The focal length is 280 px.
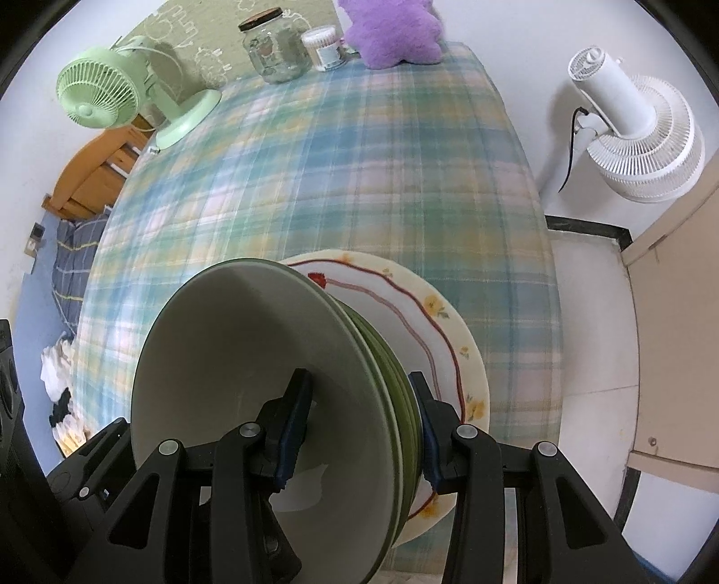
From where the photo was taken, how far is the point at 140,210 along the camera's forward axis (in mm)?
338

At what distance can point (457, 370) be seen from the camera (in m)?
0.137

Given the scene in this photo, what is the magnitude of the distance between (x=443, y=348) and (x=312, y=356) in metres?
0.072

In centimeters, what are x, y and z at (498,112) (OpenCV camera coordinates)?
(16.3, -22.7, 23.0)

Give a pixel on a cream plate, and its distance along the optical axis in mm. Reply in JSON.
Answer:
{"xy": [431, 314], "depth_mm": 146}

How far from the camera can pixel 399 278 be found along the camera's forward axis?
0.156 metres

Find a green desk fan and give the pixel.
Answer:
(104,90)

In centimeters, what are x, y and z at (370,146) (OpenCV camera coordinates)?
(1.3, -16.6, 25.0)

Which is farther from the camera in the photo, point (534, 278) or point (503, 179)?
point (503, 179)

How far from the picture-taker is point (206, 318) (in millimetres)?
106

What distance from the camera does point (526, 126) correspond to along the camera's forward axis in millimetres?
462

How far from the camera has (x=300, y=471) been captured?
114 millimetres

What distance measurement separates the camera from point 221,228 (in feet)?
0.877

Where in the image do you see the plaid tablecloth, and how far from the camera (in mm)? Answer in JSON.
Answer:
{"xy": [337, 170], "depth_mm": 250}

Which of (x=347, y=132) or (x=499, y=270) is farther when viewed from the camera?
(x=347, y=132)

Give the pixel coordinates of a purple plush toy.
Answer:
(391, 32)

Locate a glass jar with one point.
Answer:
[274, 45]

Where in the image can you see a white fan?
(637, 130)

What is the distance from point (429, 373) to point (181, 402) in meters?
0.128

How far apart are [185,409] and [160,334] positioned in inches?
1.53

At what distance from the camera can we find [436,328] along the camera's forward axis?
14.3 centimetres

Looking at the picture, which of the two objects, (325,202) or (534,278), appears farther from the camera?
(325,202)

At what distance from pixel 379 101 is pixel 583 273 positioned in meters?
1.014
